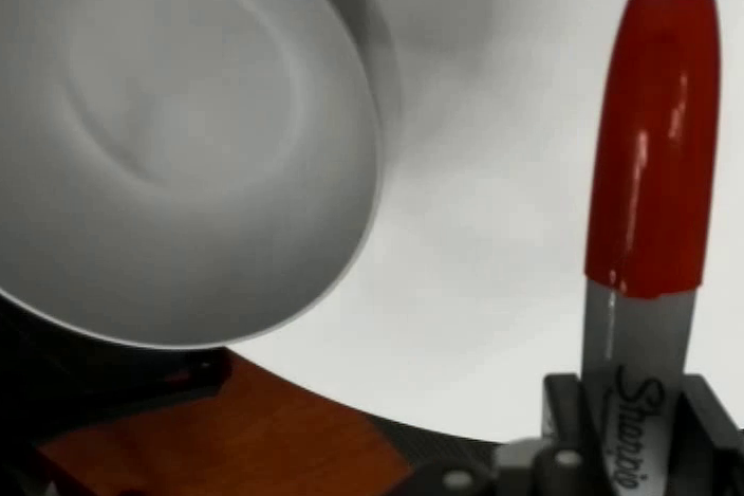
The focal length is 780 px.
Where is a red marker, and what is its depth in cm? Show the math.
Position in the image: (661, 103)
Edge pixels: (586, 255), (703, 267)
Apparent size = √((703 - 586)² + (267 - 255)²) = 118 px
True size ≈ 2.2 cm
Depth = focal length · true size / apparent size = 780 · 2.2 / 118 = 14.5 cm
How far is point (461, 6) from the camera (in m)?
0.310
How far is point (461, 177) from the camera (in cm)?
35.3
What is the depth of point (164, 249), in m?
0.340
